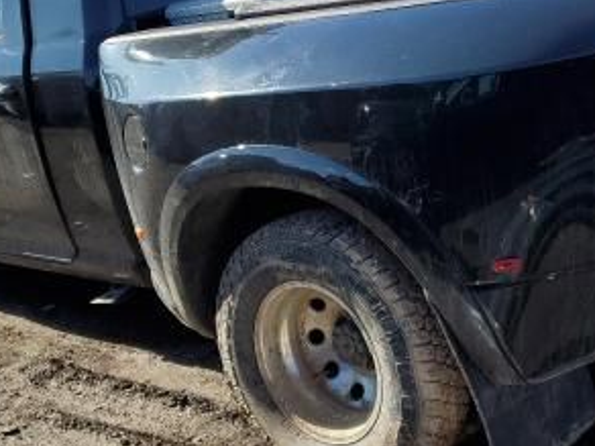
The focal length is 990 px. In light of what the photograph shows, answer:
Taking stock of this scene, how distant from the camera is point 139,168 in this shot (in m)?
3.36

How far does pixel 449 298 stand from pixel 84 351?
249 cm

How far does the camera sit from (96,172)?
3716 mm

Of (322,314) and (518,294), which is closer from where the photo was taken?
(518,294)

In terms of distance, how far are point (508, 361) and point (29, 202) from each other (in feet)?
7.68

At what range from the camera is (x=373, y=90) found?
2559 millimetres

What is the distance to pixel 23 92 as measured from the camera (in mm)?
3834

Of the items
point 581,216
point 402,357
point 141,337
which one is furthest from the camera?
point 141,337

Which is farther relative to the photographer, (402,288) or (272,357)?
(272,357)

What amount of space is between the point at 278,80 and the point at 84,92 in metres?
1.07

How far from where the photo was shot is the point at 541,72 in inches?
90.4

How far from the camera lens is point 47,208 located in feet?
13.4

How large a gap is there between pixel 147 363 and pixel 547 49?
8.63 ft

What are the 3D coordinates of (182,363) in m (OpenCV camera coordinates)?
(-0.49, 0.60, 4.33)

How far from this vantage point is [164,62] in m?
3.17

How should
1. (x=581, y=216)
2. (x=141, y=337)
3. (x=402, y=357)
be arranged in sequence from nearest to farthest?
(x=581, y=216), (x=402, y=357), (x=141, y=337)

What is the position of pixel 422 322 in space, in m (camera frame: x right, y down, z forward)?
(0.35, 0.27, 2.73)

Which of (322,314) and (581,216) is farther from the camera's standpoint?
(322,314)

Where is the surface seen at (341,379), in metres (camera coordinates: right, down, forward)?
(0.14, 0.49, 3.17)

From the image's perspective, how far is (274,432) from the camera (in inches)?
130

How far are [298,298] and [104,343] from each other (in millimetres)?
1826

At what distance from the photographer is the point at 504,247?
2.44m

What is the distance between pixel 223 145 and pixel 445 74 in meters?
0.83
